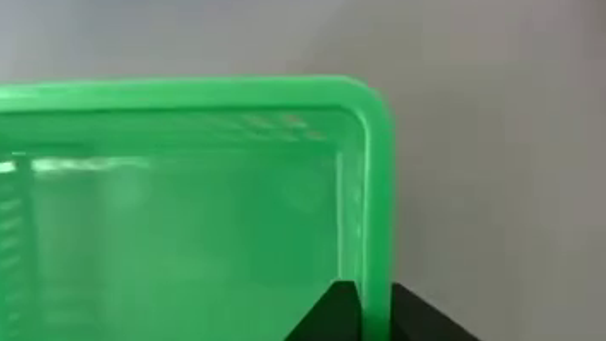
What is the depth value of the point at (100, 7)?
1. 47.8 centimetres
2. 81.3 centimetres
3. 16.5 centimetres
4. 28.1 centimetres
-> 3.
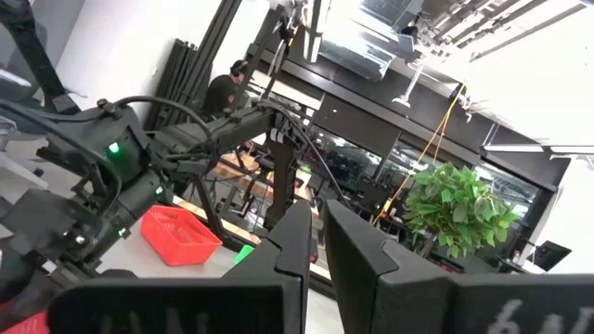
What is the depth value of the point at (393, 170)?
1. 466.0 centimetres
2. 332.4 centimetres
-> 1.
